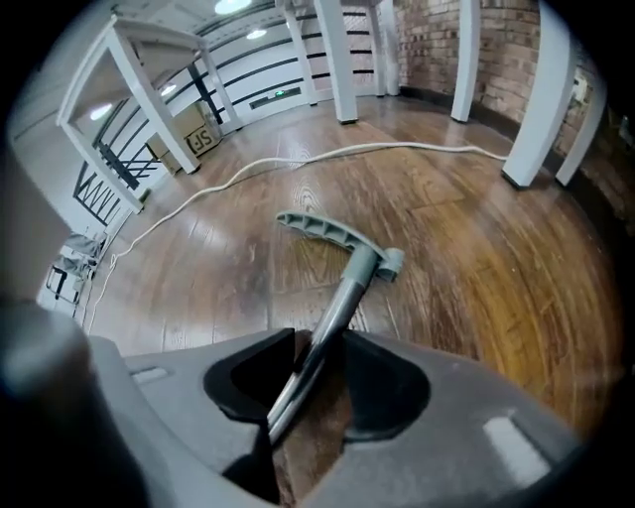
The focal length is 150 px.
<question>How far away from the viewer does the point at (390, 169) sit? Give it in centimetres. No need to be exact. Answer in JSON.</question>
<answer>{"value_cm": 20}</answer>
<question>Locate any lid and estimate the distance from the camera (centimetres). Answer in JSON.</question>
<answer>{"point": null, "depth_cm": null}</answer>
